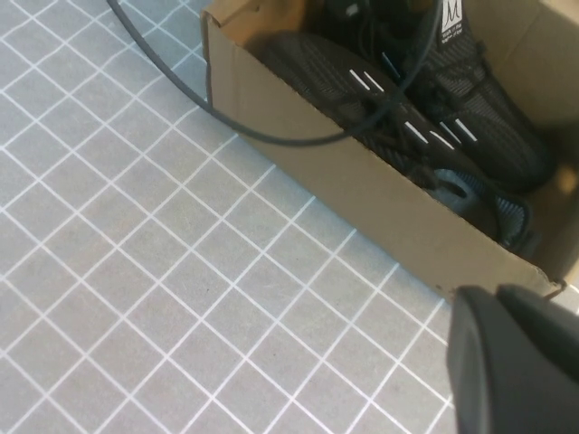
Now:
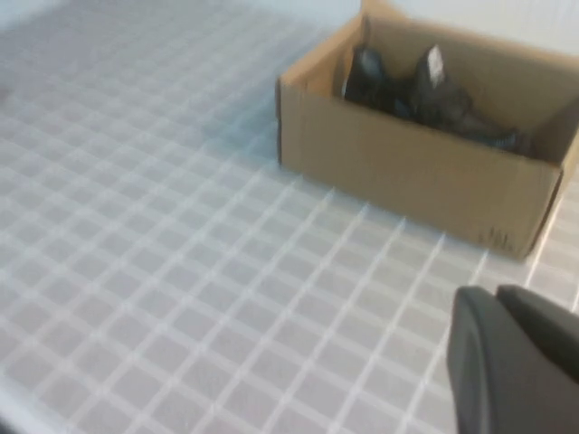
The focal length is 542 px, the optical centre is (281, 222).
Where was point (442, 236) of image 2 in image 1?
[395, 266]
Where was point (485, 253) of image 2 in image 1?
[439, 303]
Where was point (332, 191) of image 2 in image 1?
[273, 168]
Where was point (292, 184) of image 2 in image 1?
[221, 148]
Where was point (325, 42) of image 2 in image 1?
out of view
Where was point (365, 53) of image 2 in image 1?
out of view
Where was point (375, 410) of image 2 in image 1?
out of view
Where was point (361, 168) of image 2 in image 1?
[308, 160]
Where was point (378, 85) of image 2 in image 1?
[366, 17]
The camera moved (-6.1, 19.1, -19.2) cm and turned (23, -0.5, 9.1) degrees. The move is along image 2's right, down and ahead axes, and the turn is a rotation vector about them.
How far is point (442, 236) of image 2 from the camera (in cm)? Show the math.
Same point in image 1: (395, 266)
Lens distortion: small
Without the rotation = (395, 266) rotated by (-23, 0.5, -9.1) degrees = (439, 482)
Shift in y = 482 - 236 = 246 px
Pixels from centre = 482 - 222 = 260 px
Depth = (focal length · move down - pixels from centre · move ahead) / shift = (542 · 19.1 - 260 · (-19.2)) / 246 = (10352.2 - (-4992)) / 246 = 15344.2 / 246 = 62.4 cm
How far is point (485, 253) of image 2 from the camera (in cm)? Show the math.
Same point in image 1: (439, 303)
Lens distortion: small
Without the rotation = (439, 303) rotated by (-23, 0.5, -9.1) degrees = (500, 521)
Shift in y = 521 - 253 = 268 px
Pixels from centre = 521 - 222 = 299 px
Depth = (focal length · move down - pixels from centre · move ahead) / shift = (542 · 19.1 - 299 · (-19.2)) / 268 = (10352.2 - (-5740.8)) / 268 = 16093 / 268 = 60.0 cm
